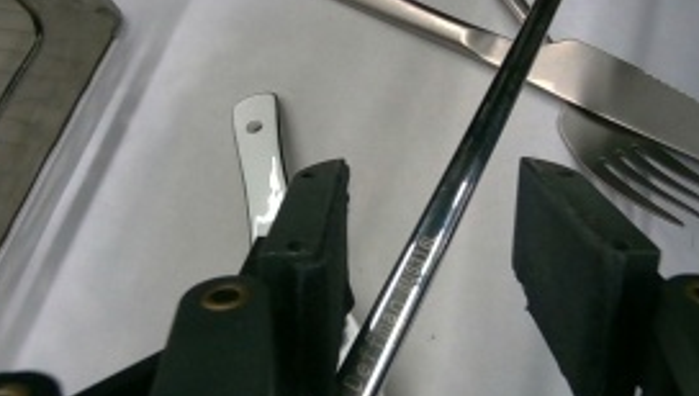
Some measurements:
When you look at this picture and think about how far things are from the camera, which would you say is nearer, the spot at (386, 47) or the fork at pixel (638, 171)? the fork at pixel (638, 171)
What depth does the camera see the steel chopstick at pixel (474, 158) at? about 3.6 inches
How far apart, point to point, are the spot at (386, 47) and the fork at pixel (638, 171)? about 4.0 inches
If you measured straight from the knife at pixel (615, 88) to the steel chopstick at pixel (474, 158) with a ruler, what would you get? about 4.5 inches
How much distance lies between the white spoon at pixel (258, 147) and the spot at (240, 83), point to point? about 1.6 inches
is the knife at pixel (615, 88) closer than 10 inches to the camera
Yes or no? yes
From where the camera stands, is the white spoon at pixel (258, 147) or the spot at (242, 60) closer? the white spoon at pixel (258, 147)
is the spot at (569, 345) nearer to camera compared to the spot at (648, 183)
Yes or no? yes
